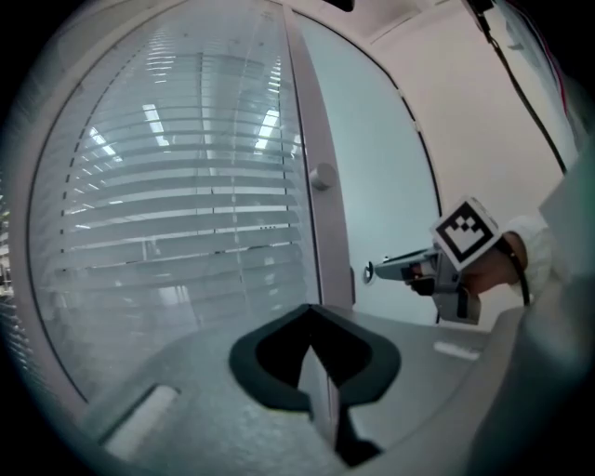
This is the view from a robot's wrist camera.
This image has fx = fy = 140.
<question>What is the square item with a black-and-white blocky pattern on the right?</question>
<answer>A fiducial marker</answer>
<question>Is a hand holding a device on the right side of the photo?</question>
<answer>Yes, a hand is holding a device on the right.</answer>
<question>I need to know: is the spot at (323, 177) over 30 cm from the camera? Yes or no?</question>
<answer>no</answer>
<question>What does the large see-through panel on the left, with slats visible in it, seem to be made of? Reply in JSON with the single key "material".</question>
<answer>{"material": "glass"}</answer>
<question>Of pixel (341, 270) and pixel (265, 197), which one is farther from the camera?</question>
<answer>pixel (341, 270)</answer>
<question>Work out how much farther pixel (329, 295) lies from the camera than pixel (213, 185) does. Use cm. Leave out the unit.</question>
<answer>3.9</answer>
